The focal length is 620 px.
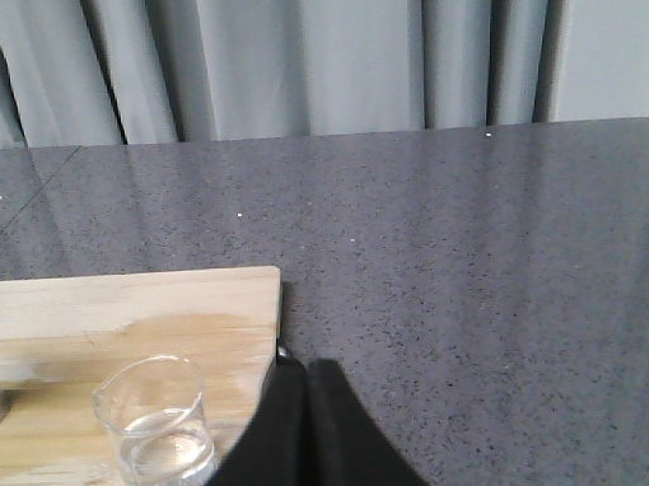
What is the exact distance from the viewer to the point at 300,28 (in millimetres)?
703

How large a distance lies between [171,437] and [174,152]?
48.7 cm

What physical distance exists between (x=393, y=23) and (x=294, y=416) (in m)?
0.643

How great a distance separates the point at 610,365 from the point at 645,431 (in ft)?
0.173

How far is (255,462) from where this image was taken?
0.080m

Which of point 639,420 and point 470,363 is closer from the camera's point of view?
point 639,420

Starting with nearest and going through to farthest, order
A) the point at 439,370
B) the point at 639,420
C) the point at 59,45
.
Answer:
the point at 639,420 → the point at 439,370 → the point at 59,45

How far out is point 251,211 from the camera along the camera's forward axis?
0.590m

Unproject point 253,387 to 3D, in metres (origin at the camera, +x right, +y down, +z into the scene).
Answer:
(-0.041, 0.084, 0.364)

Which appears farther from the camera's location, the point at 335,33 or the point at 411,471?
the point at 335,33

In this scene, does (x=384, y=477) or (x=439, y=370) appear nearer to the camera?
(x=384, y=477)

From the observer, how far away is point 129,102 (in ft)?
2.408

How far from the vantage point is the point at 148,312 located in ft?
1.423

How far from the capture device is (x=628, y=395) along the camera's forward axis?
36.9 centimetres

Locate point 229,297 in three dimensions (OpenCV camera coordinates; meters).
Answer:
(-0.068, 0.039, 0.442)

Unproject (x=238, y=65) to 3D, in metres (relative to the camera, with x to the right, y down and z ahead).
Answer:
(-0.097, -0.201, 0.705)

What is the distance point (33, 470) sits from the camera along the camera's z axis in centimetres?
32.2

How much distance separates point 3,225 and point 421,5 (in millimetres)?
481

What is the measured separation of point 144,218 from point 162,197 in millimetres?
42

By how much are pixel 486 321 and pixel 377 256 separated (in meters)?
0.113

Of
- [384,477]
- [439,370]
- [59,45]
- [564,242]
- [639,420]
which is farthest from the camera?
[59,45]

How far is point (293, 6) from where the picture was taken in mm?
690

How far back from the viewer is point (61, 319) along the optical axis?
0.431m
